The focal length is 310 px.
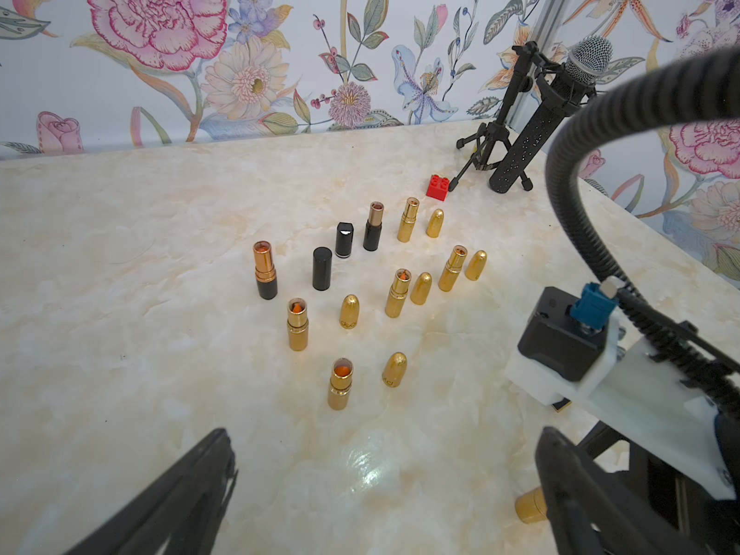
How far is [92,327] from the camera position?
29.7cm

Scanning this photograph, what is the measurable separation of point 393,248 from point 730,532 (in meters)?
0.352

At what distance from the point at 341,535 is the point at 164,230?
0.354 m

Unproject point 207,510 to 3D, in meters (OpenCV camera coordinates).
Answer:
(-0.043, 0.059, 0.088)

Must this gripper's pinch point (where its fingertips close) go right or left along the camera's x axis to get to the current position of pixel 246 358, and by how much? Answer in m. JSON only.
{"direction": "left", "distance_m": 0.119}

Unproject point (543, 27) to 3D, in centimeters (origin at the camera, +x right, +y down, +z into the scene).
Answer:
(40.5, -54.5, 69.0)

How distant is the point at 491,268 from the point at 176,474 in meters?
0.412

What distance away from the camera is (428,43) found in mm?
611

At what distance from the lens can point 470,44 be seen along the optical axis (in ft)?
2.146

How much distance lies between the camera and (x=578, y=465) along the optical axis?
0.248 ft

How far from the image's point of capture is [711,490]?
0.394 ft

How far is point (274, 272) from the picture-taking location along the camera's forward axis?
32.0cm

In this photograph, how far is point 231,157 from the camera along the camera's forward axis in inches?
19.69

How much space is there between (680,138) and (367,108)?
601 millimetres

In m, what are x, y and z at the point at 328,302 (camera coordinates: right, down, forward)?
(-0.046, 0.026, 0.351)

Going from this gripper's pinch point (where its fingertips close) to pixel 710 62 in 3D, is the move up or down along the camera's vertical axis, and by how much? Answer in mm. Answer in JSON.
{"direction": "up", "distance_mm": 78}

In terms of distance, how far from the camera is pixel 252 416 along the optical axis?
0.879 feet

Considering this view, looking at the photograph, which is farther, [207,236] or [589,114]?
[207,236]

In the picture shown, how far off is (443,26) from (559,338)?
68.0 cm

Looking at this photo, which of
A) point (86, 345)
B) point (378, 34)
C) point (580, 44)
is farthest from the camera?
point (378, 34)

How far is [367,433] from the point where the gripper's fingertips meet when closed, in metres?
0.191

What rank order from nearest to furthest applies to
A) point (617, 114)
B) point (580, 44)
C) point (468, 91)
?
point (617, 114) < point (580, 44) < point (468, 91)

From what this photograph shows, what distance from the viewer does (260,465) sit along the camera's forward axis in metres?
0.247

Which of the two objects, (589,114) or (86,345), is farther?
(86,345)

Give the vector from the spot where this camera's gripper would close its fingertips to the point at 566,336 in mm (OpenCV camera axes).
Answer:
(83, -23, 39)

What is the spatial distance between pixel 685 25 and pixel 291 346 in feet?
2.670

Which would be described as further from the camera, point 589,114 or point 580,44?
point 580,44
